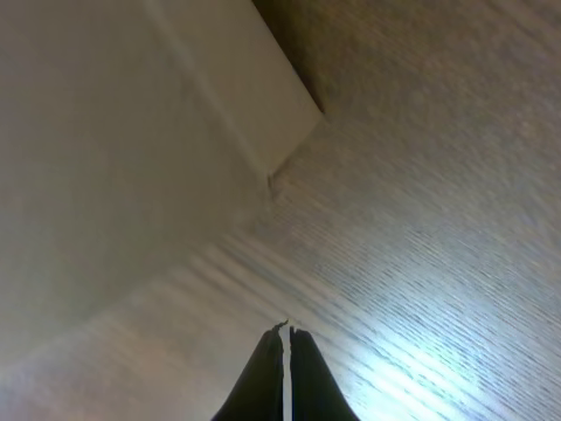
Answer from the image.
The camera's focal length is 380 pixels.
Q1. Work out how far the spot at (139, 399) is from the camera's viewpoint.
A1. I'd say 0.248 m.

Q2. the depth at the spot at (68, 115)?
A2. Depth: 0.180 m.

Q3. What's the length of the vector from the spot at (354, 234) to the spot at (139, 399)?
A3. Estimated: 0.184 m.

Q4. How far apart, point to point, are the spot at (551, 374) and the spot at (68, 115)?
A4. Estimated: 0.261 m.

